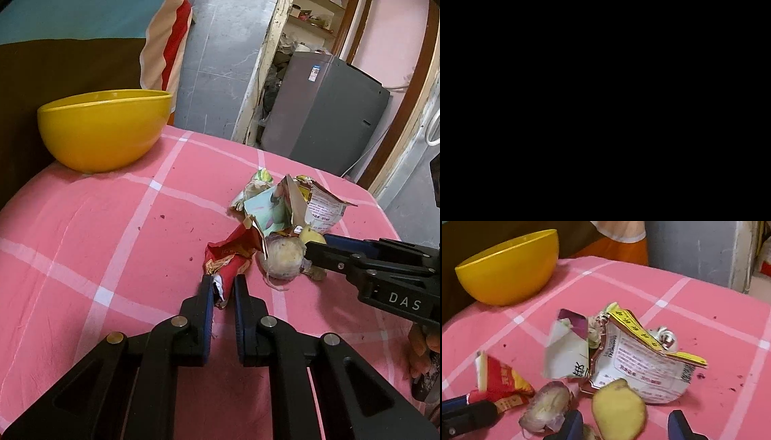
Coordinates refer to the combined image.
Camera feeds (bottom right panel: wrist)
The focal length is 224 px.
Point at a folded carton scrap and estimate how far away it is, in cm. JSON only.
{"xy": [566, 351], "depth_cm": 12.7}
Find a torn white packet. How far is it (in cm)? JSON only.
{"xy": [643, 369], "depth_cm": 12.5}
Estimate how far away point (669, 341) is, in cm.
13.6
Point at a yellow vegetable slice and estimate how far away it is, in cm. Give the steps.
Position in the image: (619, 412)
Edge pixels: (598, 389), (637, 438)
Size in the image = sqrt((637 - 598)**2 + (438 - 389)**2) = 63 px
Actual size ~ 3.8 cm
Depth = focal length * actual size / size in the image = 224 * 3.8 / 63 = 13.5 cm
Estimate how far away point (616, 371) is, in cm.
13.6
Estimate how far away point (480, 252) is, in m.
0.24
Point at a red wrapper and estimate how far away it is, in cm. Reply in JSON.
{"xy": [503, 381], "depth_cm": 13.1}
